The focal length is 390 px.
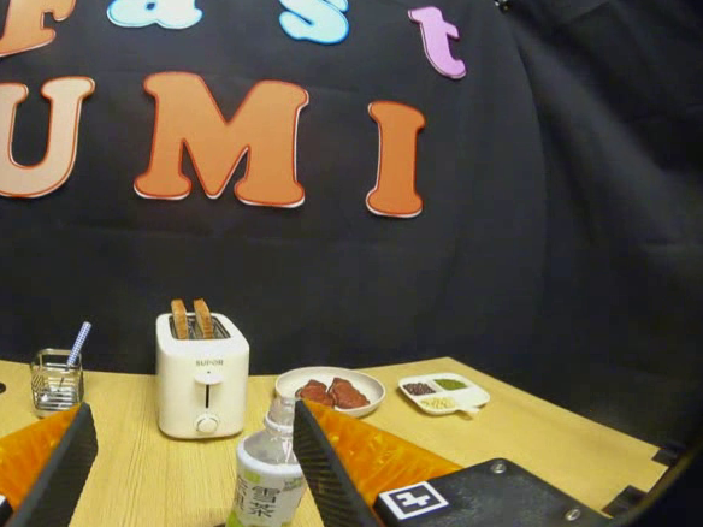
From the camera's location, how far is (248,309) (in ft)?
2.579

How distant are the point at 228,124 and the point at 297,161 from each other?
172mm

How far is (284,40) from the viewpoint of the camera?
30.81 inches

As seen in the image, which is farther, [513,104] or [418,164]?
[513,104]

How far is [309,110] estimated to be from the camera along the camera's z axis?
81.5 centimetres

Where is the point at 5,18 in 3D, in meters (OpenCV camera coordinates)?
(-0.741, -0.703, 0.485)

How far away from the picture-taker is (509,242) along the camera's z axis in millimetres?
1137

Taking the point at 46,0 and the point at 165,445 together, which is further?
the point at 46,0

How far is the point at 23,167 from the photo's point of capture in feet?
1.848

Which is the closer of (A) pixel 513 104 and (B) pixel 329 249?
(B) pixel 329 249

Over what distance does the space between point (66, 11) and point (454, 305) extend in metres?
1.306

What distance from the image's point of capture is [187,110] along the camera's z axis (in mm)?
689

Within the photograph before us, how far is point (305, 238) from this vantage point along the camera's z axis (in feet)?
2.712

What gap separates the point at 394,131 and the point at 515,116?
546 mm

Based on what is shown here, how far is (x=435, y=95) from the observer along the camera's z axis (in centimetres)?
99.4

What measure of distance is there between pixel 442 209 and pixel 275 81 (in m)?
0.543

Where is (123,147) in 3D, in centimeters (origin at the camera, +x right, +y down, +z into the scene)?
(-43.1, -26.7, 64.5)

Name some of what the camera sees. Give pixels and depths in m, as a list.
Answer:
- cup (55, 382): 0.425 m
- bottle (264, 499): 0.228 m
